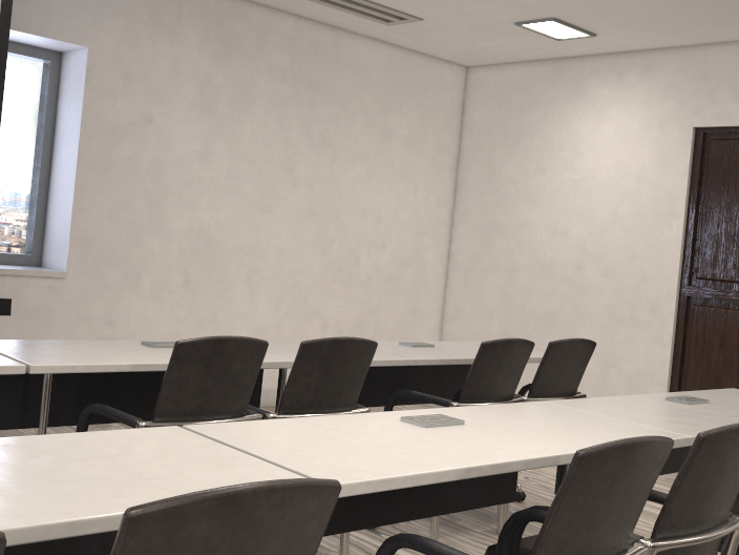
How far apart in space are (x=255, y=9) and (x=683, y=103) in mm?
3152

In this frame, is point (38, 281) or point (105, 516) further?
point (38, 281)

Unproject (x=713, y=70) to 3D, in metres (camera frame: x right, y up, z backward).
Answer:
(2.41, 1.45, -6.58)

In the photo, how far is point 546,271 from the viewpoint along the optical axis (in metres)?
7.52

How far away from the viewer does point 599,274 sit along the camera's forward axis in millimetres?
7171

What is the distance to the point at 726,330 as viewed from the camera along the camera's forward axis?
649cm

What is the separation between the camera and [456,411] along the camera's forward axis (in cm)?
299

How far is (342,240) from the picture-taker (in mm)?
7393

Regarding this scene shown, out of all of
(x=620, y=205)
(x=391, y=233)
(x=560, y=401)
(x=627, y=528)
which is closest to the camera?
(x=627, y=528)

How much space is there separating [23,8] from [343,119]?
104 inches

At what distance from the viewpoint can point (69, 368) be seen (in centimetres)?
311

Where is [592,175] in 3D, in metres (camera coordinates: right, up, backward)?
(1.73, 0.79, -7.25)

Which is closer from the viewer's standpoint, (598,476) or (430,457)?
(598,476)

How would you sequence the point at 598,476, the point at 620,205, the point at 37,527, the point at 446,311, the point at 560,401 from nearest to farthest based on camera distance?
the point at 37,527 → the point at 598,476 → the point at 560,401 → the point at 620,205 → the point at 446,311

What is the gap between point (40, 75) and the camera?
5.99 meters

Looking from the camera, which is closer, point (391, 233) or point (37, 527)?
point (37, 527)

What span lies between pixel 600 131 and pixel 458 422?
495cm

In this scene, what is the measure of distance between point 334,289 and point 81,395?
376 centimetres

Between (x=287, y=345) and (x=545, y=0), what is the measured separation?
3.00 metres

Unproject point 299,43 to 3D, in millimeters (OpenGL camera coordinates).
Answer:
(-523, 1752, -6907)

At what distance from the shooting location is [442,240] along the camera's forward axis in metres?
8.20

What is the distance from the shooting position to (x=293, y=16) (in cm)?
684

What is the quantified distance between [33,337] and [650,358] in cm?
427
